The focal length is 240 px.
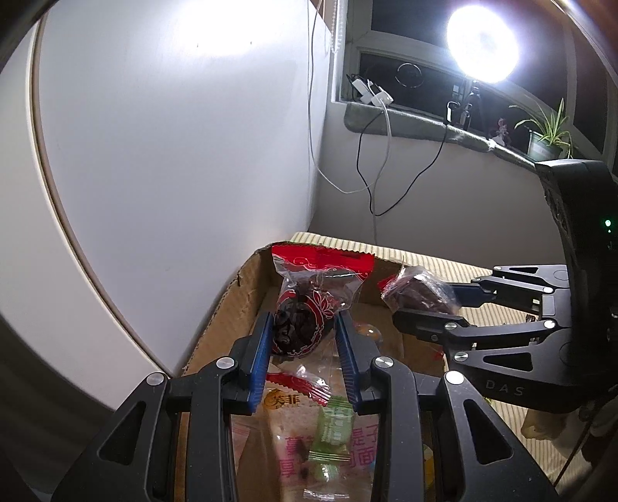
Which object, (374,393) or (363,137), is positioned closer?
(374,393)

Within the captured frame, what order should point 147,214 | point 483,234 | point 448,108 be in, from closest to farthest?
point 147,214 → point 448,108 → point 483,234

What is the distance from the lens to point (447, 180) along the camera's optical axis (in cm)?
55.2

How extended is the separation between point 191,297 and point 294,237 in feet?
0.75

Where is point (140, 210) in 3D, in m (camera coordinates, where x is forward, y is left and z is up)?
(0.092, 0.077, 0.022)

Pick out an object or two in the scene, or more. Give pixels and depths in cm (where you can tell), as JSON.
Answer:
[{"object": "small green wrapped candy", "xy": [333, 427], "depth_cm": 11.5}, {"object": "potted green plant", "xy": [546, 131]}, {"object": "open brown cardboard box", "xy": [228, 309], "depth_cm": 18.4}, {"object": "grey window ledge", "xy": [425, 123]}]

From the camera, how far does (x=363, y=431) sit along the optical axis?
11.8cm

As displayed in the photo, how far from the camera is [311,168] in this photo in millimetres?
503

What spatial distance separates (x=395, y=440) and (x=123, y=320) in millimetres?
119

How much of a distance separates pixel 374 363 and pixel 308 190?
47.3 centimetres

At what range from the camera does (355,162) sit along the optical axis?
23.31 inches

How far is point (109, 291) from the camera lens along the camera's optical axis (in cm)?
7.8

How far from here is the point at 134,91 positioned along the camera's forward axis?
6.3 cm

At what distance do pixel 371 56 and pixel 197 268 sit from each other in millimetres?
1441

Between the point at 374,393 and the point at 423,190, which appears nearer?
the point at 374,393

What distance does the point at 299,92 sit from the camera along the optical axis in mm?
293

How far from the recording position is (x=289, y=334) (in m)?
0.11

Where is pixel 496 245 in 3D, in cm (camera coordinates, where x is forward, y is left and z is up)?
(61.2, -65.1, 3.8)
